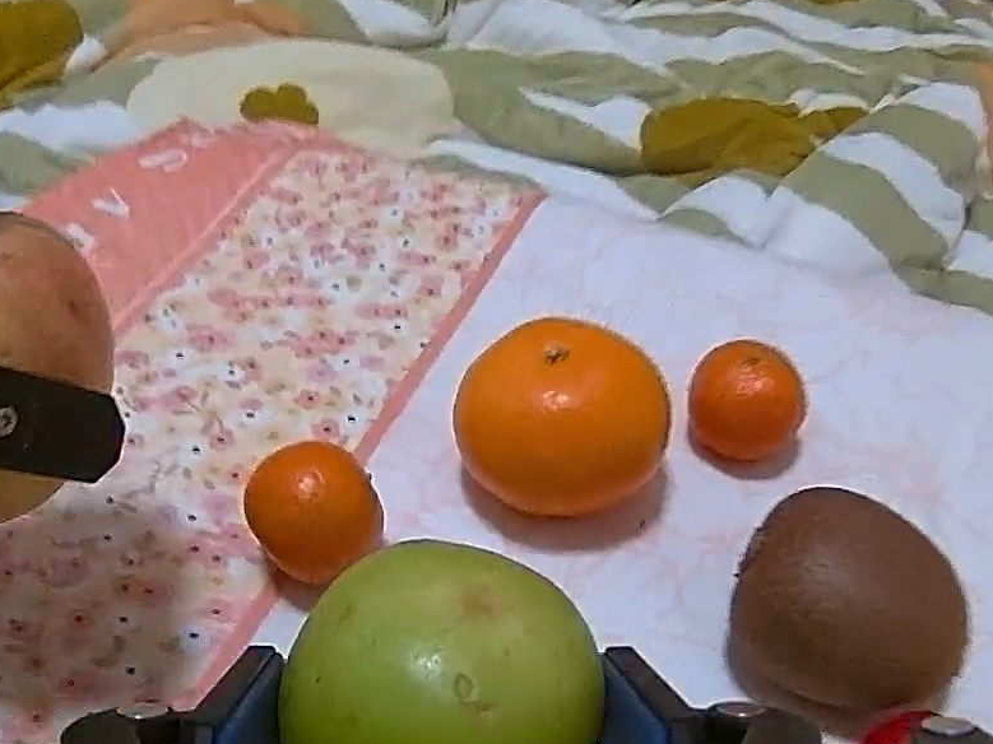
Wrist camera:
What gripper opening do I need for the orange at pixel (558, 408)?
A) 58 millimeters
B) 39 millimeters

A

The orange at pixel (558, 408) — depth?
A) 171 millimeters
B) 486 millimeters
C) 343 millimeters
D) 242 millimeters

D

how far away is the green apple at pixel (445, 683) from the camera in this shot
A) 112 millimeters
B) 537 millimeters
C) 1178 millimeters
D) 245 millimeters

A

